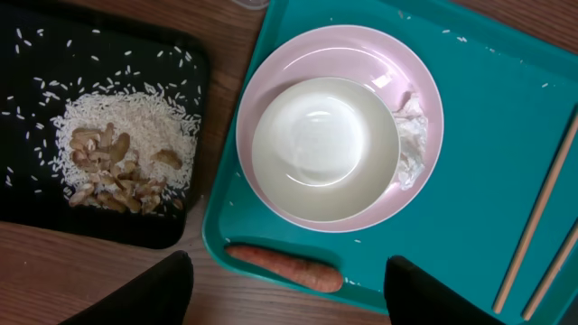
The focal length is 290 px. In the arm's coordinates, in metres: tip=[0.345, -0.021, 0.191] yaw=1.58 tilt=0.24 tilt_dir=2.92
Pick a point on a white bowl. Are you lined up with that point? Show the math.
White bowl: pixel (326, 153)
Spot straight below the gripper: (277, 155)
Gap right in the image ≈ 0.047 m
Gap up in the image ≈ 0.002 m
Image right, in the arm's axes = (cos(yaw), sin(yaw)) = (cos(1.58), sin(1.58)) = (-0.009, 1.000)
Image up, in the arm's axes = (-sin(yaw), cos(yaw)) = (-1.000, -0.009)
Move = gap right × image right + gap up × image up = 0.047 × (-0.009, 1.000) + 0.002 × (-1.000, -0.009) = (-0.002, 0.047) m
Target = tip + move = (0.345, -0.021) + (-0.002, 0.047) = (0.343, 0.026) m
Distance to move = √((-0.002)² + 0.047²) = 0.047 m
Lined up (within 0.02 m)? 0.047 ≥ 0.02, so no
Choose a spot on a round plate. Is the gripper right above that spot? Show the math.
Round plate: pixel (354, 53)
Spot straight below the gripper: (277, 155)
Gap right in the image ≈ 0.067 m
Gap up in the image ≈ 0.091 m
Image right, in the arm's axes = (cos(yaw), sin(yaw)) = (cos(1.58), sin(1.58)) = (-0.009, 1.000)
Image up, in the arm's axes = (-sin(yaw), cos(yaw)) = (-1.000, -0.009)
Move = gap right × image right + gap up × image up = 0.067 × (-0.009, 1.000) + 0.091 × (-1.000, -0.009) = (-0.092, 0.066) m
Target = tip + move = (0.345, -0.021) + (-0.092, 0.066) = (0.253, 0.045) m
Distance to move = √((-0.092)² + 0.066²) = 0.113 m
Lined up (within 0.02 m)? 0.113 ≥ 0.02, so no
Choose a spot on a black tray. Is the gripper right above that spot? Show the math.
Black tray: pixel (49, 61)
Spot straight below the gripper: (277, 155)
Gap right in the image ≈ -0.202 m
Gap up in the image ≈ 0.083 m
Image right, in the arm's axes = (cos(yaw), sin(yaw)) = (cos(1.58), sin(1.58)) = (-0.009, 1.000)
Image up, in the arm's axes = (-sin(yaw), cos(yaw)) = (-1.000, -0.009)
Move = gap right × image right + gap up × image up = -0.202 × (-0.009, 1.000) + 0.083 × (-1.000, -0.009) = (-0.081, -0.203) m
Target = tip + move = (0.345, -0.021) + (-0.081, -0.203) = (0.264, -0.224) m
Distance to move = √((-0.081)² + (-0.203)²) = 0.219 m
Lined up (within 0.02 m)? 0.219 ≥ 0.02, so no
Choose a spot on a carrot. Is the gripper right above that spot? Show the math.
Carrot: pixel (316, 275)
Spot straight below the gripper: (277, 155)
Gap right in the image ≈ 0.039 m
Gap up in the image ≈ -0.121 m
Image right, in the arm's axes = (cos(yaw), sin(yaw)) = (cos(1.58), sin(1.58)) = (-0.009, 1.000)
Image up, in the arm's axes = (-sin(yaw), cos(yaw)) = (-1.000, -0.009)
Move = gap right × image right + gap up × image up = 0.039 × (-0.009, 1.000) + (-0.121) × (-1.000, -0.009) = (0.121, 0.040) m
Target = tip + move = (0.345, -0.021) + (0.121, 0.040) = (0.466, 0.019) m
Distance to move = √(0.121² + 0.040²) = 0.127 m
Lined up (within 0.02 m)? 0.127 ≥ 0.02, so no
